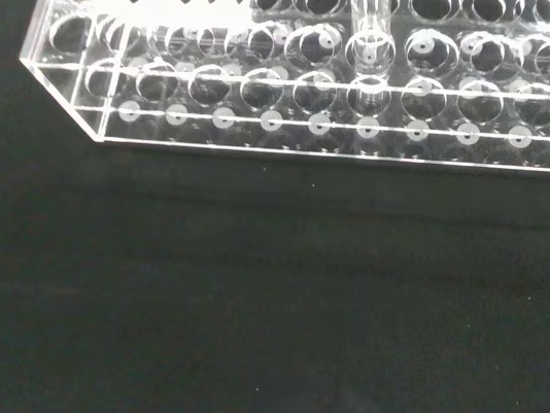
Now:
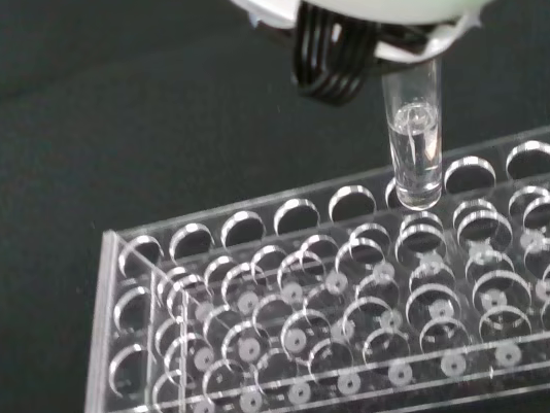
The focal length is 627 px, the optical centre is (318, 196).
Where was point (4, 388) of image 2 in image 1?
out of view
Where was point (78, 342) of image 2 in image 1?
[14, 21]
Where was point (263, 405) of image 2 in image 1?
[187, 119]
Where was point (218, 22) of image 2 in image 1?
out of view
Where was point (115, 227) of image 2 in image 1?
out of view
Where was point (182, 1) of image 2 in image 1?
out of view
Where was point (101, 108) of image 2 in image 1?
out of view
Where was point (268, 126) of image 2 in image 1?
out of view
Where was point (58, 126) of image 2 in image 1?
out of view
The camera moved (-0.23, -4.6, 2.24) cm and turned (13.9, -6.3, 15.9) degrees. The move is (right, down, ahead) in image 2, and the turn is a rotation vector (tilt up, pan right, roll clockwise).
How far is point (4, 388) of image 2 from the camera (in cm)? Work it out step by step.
Same point in image 1: out of view, so can't triangulate
Depth: about 34.7 cm
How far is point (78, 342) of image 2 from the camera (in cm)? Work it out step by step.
Same point in image 1: (14, 21)
Lens distortion: small
With the camera's turn undone = (14, 21) rotated by (-13.9, 6.3, -15.9) degrees = (87, 254)
Shift in y = 254 - 342 = -88 px
Pixels from centre = 254 - 196 = 58 px
Depth = (focal length * move down - pixels from centre * move ahead) / shift = (627 * (-4.6) - 58 * 2.24) / (-88) = (-2884.2 - 129.92) / (-88) = -3014.12 / (-88) = 34.3 cm
